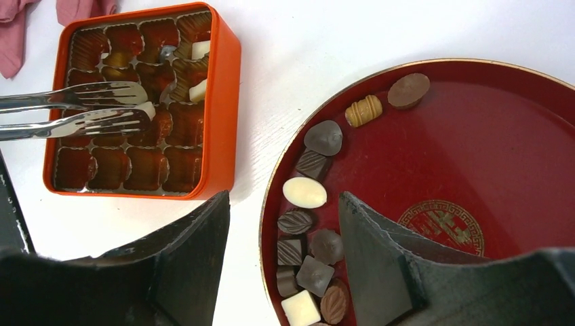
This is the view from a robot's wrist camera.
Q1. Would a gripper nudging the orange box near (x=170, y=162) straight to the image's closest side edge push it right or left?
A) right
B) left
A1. B

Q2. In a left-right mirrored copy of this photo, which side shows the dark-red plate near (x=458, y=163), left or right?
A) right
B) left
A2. B

